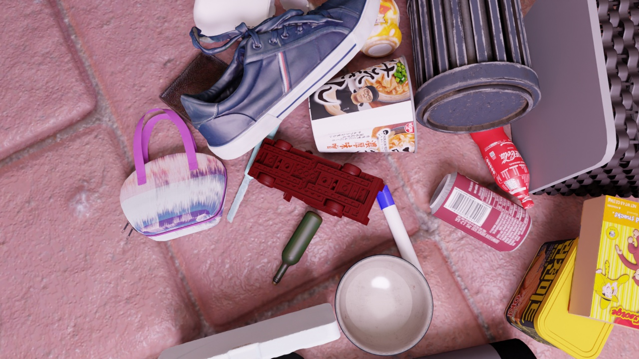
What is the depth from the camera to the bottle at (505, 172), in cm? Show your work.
Edge pixels: (487, 130), (529, 208)
Real size parallel to the image plane ≈ 11.4 cm
Size in the image = √((529 - 487)² + (208 - 130)²) = 89 px
Focal length ≈ 460 px
Distance from the camera = focal length × real size / size in the image = 460 × 11.4 / 89 = 58.9 cm
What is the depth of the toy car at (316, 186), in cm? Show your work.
Edge pixels: (254, 159), (374, 202)
Real size parallel to the image plane ≈ 16.3 cm
Size in the image = √((374 - 254)² + (202 - 159)²) = 127 px
Distance from the camera = focal length × real size / size in the image = 460 × 16.3 / 127 = 59.0 cm
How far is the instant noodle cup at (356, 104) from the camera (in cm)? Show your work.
Edge pixels: (308, 106), (414, 106)
Real size parallel to the image plane ≈ 13.5 cm
Size in the image = 414 - 308 = 106 px
Distance from the camera = focal length × real size / size in the image = 460 × 13.5 / 106 = 58.6 cm
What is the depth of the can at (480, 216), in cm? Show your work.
Edge pixels: (436, 188), (525, 237)
Real size parallel to the image plane ≈ 13.0 cm
Size in the image = √((525 - 436)² + (237 - 188)²) = 102 px
Distance from the camera = focal length × real size / size in the image = 460 × 13.0 / 102 = 58.6 cm
